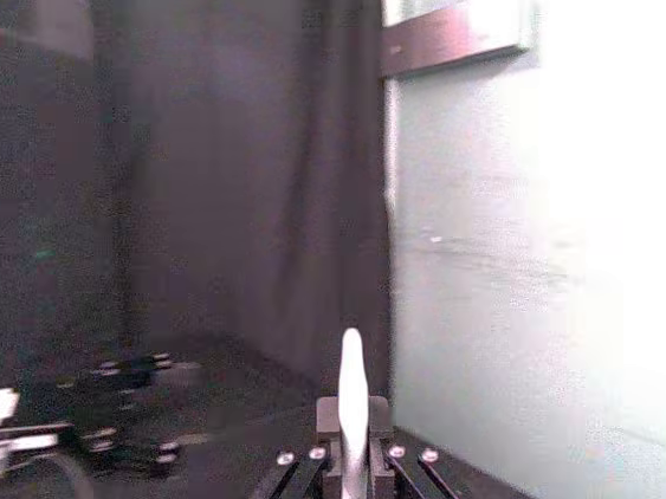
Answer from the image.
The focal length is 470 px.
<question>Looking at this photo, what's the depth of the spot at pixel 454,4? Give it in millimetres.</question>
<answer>729 millimetres.</answer>
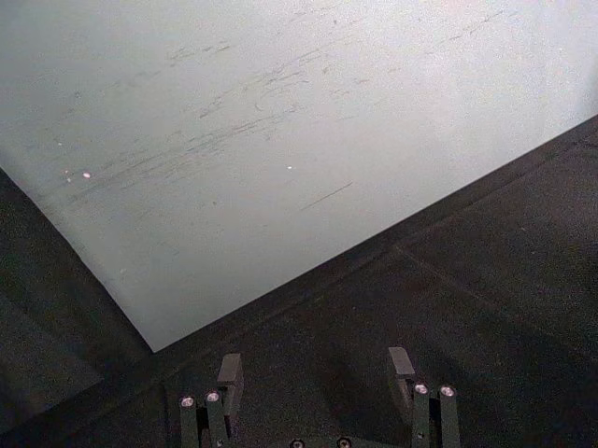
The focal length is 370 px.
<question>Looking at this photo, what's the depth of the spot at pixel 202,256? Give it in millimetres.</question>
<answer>721 millimetres.</answer>
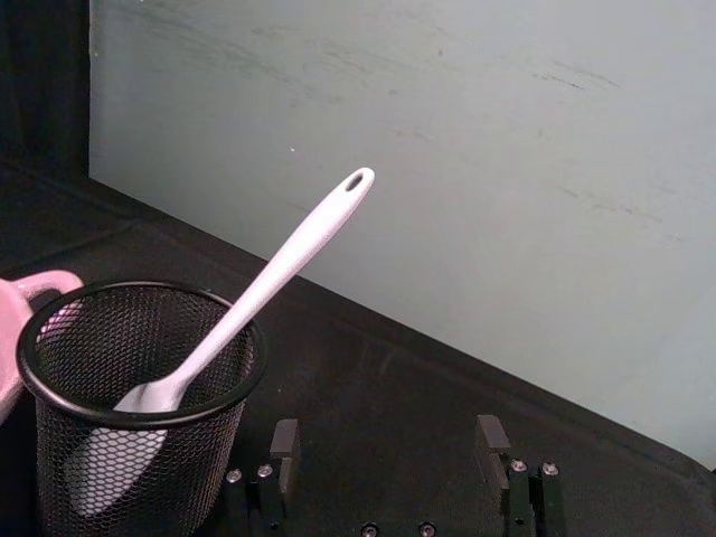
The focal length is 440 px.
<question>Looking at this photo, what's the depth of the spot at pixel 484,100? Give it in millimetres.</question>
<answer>626 millimetres.</answer>
